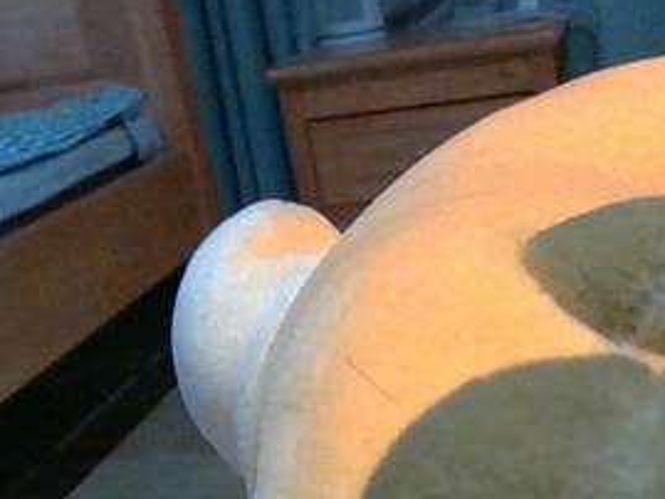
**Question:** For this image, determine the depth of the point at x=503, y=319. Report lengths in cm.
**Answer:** Approx. 7.1 cm.

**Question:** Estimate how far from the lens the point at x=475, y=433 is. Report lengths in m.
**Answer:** Approx. 0.058 m.

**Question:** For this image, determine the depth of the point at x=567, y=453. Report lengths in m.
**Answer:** Approx. 0.055 m.

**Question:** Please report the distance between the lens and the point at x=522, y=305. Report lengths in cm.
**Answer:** Approx. 7.1 cm.

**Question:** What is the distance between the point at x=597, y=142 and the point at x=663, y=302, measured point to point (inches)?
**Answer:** Approx. 2.0 in.

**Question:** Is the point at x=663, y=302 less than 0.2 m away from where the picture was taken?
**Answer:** Yes.

